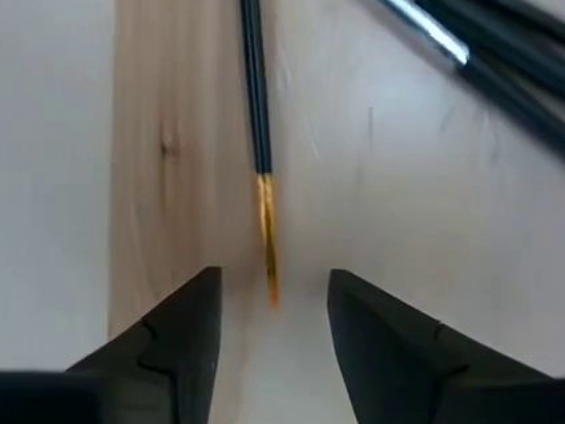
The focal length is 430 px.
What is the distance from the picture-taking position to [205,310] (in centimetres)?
8.0

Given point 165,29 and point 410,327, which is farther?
point 165,29

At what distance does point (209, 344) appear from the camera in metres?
0.083

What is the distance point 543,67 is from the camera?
0.349 feet

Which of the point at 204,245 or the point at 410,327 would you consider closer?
the point at 410,327

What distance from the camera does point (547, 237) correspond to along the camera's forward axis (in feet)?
0.387

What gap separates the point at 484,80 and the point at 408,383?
0.073 meters

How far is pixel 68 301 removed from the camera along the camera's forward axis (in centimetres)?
10.9

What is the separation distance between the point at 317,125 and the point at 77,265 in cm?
7.1

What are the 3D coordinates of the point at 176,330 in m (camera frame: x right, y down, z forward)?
(-0.018, 0.019, 0.070)

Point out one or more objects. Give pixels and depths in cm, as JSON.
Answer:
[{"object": "thin dark-handled paintbrush", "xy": [258, 118], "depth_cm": 10.4}]

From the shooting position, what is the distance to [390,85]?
4.19 inches

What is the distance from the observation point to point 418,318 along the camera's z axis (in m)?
0.079

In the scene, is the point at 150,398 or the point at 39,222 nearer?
the point at 150,398

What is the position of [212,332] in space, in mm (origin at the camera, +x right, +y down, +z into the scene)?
(-14, 24, 86)

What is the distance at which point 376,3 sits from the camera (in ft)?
0.336

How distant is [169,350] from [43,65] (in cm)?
7.7
